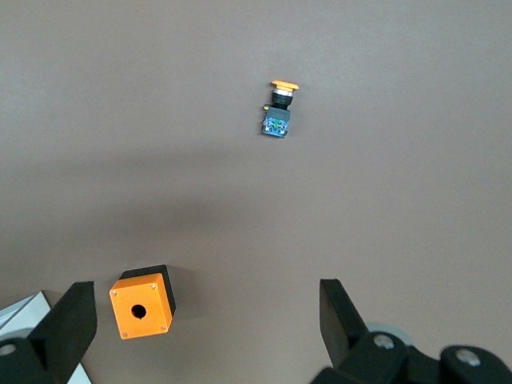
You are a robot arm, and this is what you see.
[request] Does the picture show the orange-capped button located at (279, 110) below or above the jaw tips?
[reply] In the picture, the orange-capped button located at (279, 110) is above the jaw tips.
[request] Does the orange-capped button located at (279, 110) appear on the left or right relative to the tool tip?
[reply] It's right for the orange-capped button located at (279, 110).
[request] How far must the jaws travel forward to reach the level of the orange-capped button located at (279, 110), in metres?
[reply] 0.379 metres.
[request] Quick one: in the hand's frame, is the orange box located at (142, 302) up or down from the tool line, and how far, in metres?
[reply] In the gripper's own frame, the vertical correction needed to align with the orange box located at (142, 302) is 0.206 metres down.
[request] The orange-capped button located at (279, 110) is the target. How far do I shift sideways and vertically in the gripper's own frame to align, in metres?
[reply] Move 0.079 metres to the right and 0.069 metres up.
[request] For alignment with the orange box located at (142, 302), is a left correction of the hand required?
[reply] yes
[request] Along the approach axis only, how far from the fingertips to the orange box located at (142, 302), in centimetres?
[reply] 36.5 centimetres or so.
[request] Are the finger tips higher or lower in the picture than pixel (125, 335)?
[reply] In the picture, the finger tips appear higher than pixel (125, 335).
